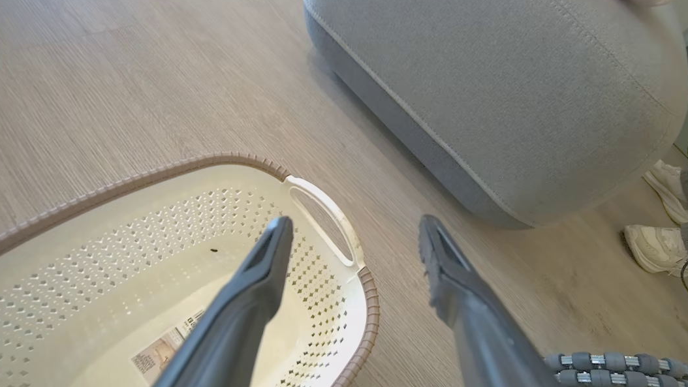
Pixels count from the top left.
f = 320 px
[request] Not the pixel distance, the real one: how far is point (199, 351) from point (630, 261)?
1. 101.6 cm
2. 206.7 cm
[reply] 1
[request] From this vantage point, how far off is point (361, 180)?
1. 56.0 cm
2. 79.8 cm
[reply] 1
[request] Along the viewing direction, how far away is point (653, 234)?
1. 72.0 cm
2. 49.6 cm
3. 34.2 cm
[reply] 1
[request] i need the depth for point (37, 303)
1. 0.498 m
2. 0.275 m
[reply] 2
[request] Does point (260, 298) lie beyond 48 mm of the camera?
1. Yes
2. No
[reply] 1
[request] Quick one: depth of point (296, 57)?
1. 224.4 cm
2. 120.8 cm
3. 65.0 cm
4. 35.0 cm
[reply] 3
